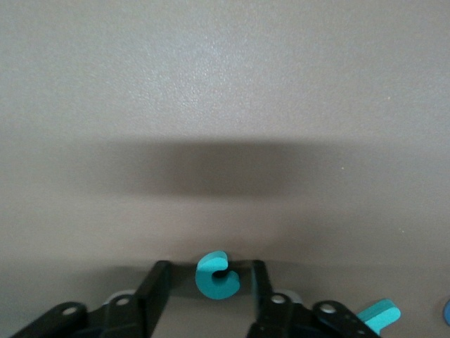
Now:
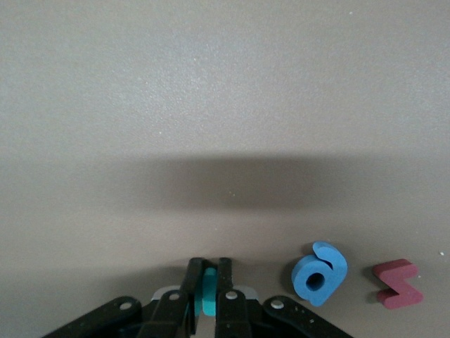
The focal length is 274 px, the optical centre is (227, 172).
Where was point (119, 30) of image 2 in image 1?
[317, 58]
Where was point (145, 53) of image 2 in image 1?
[340, 84]
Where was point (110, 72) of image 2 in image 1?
[300, 100]
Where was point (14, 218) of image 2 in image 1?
[178, 243]
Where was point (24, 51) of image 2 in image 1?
[213, 72]
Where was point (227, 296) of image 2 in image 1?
on the gripper
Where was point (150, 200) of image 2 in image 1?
[320, 231]
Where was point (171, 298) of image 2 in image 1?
on the gripper
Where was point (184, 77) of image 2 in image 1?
[375, 111]
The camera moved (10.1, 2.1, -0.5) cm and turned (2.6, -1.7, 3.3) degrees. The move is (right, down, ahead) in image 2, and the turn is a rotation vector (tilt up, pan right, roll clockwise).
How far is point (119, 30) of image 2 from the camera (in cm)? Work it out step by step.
In image 1: (317, 58)
Lens distortion: small
Without the rotation = (317, 58) rotated by (-2.6, 1.7, -3.3) degrees = (318, 66)
Disparity in x = 318 - 119 = 199 px
Pixels from centre = 318 - 227 = 91 px
Depth = (focal length × move right - pixels from centre × move ahead) / disparity = (274 × 10.1 - 91 × (-0.5)) / 199 = (2767.4 - (-45.5)) / 199 = 2812.9 / 199 = 14.1 cm
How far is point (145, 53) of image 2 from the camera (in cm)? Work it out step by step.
In image 1: (340, 84)
Lens distortion: small
Without the rotation = (340, 84) rotated by (-2.6, 1.7, -3.3) degrees = (343, 90)
Disparity in x = 343 - 145 = 198 px
Pixels from centre = 343 - 227 = 116 px
Depth = (focal length × move right - pixels from centre × move ahead) / disparity = (274 × 10.1 - 116 × (-0.5)) / 198 = (2767.4 - (-58)) / 198 = 2825.4 / 198 = 14.3 cm
